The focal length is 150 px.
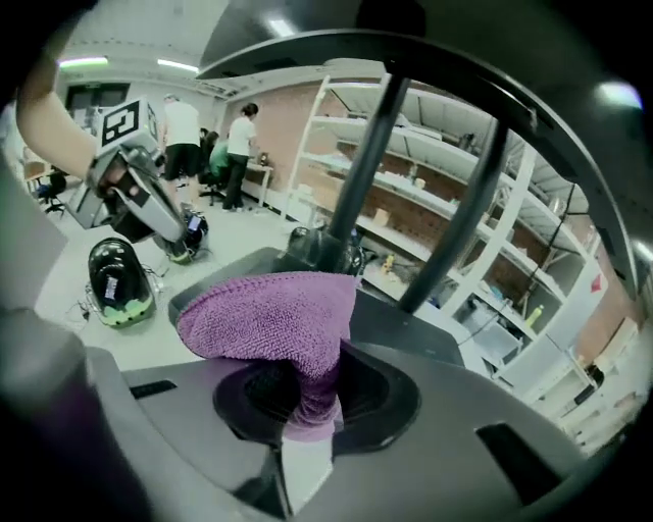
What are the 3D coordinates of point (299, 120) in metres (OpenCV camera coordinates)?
(-0.414, -2.366, 2.040)

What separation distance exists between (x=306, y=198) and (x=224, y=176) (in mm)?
1630

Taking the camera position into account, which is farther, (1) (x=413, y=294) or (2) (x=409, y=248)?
(2) (x=409, y=248)

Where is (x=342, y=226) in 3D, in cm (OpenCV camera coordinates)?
(3.3, -6.5, 28.0)

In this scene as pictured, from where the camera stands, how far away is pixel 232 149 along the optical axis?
5.296ft

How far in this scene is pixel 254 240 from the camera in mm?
1618

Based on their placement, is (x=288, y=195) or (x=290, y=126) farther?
(x=290, y=126)

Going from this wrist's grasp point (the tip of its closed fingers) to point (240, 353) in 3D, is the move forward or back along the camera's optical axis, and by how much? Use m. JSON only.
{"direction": "back", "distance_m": 0.048}

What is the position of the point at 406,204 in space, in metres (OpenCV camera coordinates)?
(0.950, -0.663, 1.601)

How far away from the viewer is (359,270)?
48.75 inches

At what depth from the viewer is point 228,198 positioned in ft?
6.425

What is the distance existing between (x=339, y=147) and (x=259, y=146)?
1.895m

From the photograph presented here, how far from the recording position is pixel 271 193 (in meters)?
2.694

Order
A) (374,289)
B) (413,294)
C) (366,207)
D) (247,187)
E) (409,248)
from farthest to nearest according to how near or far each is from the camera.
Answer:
(247,187), (366,207), (374,289), (409,248), (413,294)

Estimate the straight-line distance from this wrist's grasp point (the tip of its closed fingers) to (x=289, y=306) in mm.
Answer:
48

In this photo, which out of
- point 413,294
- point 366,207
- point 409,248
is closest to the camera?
point 413,294

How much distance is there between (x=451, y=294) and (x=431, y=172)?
136.7 centimetres

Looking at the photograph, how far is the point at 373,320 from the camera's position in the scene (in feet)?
0.814

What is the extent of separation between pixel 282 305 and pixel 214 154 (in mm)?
2912

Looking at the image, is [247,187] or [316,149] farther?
[247,187]

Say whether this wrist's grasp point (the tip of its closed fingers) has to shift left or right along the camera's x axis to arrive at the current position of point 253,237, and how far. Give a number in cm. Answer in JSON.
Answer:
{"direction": "left", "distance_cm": 80.2}

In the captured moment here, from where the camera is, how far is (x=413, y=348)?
0.223 m

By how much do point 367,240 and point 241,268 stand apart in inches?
73.32

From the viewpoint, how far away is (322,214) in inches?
86.70

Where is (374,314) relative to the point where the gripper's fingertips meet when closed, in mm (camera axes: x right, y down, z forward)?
(97, 41, 154)

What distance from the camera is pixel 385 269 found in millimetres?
1506

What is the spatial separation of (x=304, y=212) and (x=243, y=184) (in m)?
1.976
